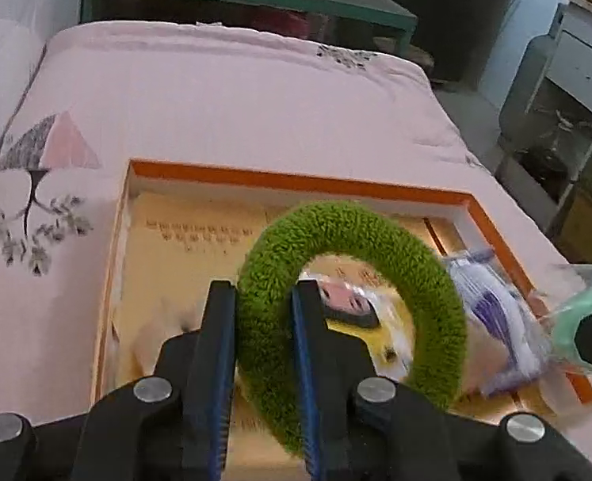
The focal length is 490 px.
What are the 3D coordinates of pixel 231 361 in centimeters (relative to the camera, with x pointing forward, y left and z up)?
(10.4, 1.4, -2.7)

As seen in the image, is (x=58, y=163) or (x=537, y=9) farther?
(x=537, y=9)

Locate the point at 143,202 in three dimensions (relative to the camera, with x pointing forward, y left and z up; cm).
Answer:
(35.2, 11.4, 2.7)

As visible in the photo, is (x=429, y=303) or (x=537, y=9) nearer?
(x=429, y=303)

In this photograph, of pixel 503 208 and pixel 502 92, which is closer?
pixel 503 208

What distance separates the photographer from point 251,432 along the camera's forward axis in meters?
0.244

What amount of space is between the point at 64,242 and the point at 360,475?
0.955 ft

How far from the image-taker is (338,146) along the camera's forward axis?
1.643ft

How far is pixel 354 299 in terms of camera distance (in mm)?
298

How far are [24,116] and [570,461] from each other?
492 mm

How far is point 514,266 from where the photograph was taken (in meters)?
0.364

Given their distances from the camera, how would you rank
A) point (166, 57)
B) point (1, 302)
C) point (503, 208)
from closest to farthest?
point (1, 302) < point (503, 208) < point (166, 57)

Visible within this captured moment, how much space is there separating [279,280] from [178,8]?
1.339 m

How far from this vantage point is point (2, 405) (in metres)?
0.212

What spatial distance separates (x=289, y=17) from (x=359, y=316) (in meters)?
1.602

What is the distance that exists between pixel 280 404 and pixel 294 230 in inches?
1.77

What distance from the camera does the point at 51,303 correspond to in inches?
10.52

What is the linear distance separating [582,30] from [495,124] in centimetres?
93.4

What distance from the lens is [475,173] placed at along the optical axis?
0.542 m

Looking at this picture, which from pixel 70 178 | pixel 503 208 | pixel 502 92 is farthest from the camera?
pixel 502 92

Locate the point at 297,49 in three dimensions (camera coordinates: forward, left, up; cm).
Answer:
(65.4, -0.4, 26.9)

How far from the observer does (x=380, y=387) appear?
0.272 ft

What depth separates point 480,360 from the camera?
27.2 centimetres
